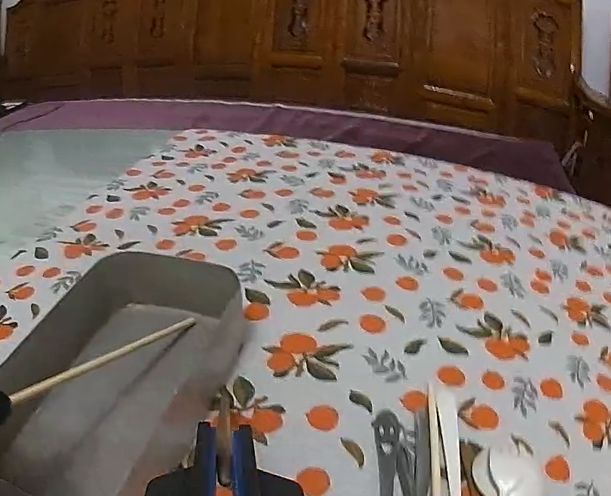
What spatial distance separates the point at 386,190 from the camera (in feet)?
1.900

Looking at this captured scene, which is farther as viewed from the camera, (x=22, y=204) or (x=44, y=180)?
(x=44, y=180)

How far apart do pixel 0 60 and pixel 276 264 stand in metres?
1.927

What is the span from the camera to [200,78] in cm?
140.0

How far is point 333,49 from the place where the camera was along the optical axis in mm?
1263

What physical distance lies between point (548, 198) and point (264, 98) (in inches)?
37.60

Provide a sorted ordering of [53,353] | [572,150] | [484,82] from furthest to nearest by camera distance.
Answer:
[484,82] → [572,150] → [53,353]

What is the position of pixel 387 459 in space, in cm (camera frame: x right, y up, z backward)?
(5.4, -12.7, -26.2)

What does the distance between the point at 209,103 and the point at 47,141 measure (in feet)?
2.029

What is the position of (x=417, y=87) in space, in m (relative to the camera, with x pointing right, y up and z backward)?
(0.321, 0.452, -1.224)

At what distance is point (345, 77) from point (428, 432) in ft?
3.830

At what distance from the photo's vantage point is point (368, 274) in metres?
0.425

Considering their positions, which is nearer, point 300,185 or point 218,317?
point 218,317

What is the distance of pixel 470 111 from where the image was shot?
1.194 meters

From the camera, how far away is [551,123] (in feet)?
3.701

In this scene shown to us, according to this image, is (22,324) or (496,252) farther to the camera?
(496,252)

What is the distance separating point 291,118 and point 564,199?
29.39 inches

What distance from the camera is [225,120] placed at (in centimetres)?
118.1

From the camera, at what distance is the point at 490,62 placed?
45.03 inches

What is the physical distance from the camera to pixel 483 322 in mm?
376

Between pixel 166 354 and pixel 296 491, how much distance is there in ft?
0.847

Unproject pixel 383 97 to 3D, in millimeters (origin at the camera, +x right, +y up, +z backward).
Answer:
(228, 428, -1260)

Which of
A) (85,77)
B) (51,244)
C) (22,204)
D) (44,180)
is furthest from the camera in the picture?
(85,77)
